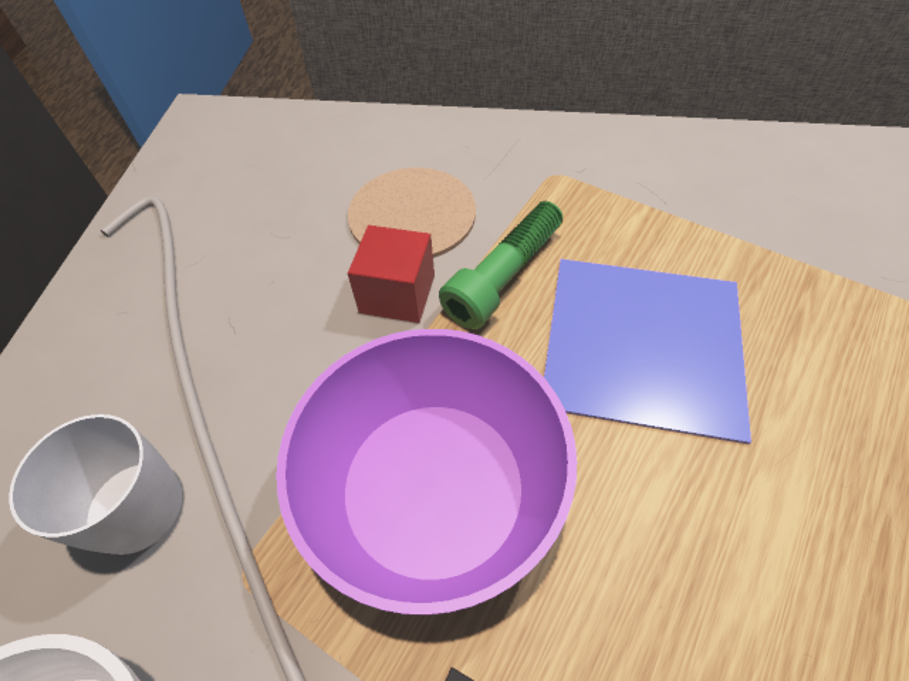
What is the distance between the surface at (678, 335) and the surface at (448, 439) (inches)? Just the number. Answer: 5.5
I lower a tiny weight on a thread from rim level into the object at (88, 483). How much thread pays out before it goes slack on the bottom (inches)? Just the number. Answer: 1.8
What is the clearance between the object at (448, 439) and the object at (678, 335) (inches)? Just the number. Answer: 0.8
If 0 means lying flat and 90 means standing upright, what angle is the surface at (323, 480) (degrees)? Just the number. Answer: 65
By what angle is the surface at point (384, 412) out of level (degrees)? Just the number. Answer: 61
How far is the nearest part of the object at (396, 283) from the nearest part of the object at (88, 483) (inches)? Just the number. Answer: 4.9
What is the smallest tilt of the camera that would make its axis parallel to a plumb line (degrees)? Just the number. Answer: 34
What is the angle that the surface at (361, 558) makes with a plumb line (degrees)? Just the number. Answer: 29
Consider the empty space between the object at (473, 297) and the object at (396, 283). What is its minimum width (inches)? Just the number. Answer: 0.4
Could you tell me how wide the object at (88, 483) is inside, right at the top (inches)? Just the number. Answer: 1.9
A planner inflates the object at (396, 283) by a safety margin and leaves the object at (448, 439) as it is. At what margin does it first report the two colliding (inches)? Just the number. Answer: 1.5
